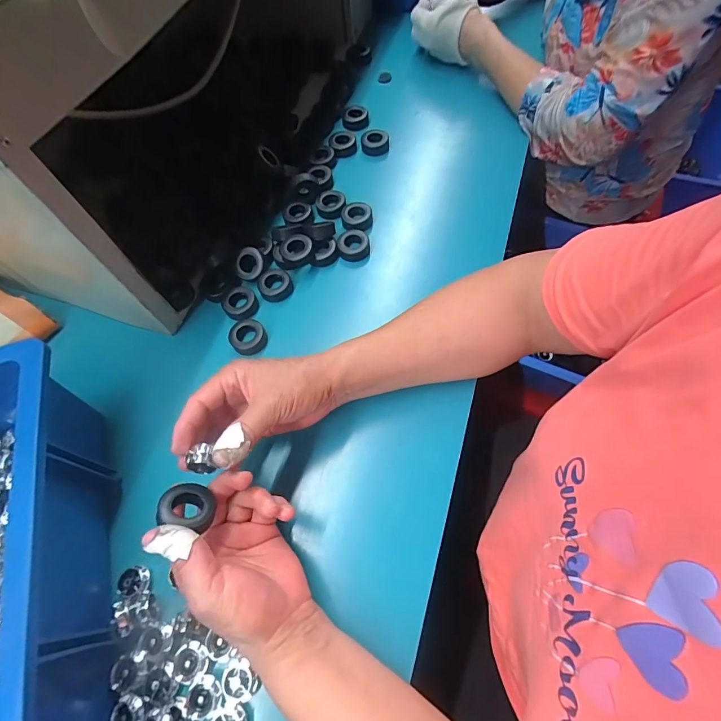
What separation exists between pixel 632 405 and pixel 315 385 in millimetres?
215

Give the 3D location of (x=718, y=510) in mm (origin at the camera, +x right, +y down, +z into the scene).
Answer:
(149, 62, 169)

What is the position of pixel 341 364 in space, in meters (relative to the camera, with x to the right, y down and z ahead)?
(-0.016, 0.004, 0.336)

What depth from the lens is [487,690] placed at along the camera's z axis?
46.3cm

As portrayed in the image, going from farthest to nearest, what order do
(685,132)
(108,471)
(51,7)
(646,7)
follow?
(685,132), (646,7), (108,471), (51,7)

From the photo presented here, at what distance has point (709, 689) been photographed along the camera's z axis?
153mm

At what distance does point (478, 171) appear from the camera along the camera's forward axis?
571 mm

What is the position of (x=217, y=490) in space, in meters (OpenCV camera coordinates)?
(-0.106, 0.097, 0.301)

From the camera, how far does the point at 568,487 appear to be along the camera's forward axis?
10.05 inches

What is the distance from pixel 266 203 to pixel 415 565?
1.520ft

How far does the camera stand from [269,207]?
1.765ft

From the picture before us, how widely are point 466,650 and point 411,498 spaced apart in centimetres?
28.2

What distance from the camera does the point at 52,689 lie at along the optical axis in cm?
28.3

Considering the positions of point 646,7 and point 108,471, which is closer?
point 108,471

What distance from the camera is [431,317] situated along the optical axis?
351 mm

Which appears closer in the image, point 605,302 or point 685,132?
point 605,302

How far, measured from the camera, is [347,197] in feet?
1.684

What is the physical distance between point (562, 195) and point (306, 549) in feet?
2.329

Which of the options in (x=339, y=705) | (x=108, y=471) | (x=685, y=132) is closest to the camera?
(x=339, y=705)

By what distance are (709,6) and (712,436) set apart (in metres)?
0.479

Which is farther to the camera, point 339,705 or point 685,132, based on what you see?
point 685,132

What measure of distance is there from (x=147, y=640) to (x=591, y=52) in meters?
0.824

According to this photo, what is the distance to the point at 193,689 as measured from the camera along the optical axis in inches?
11.38
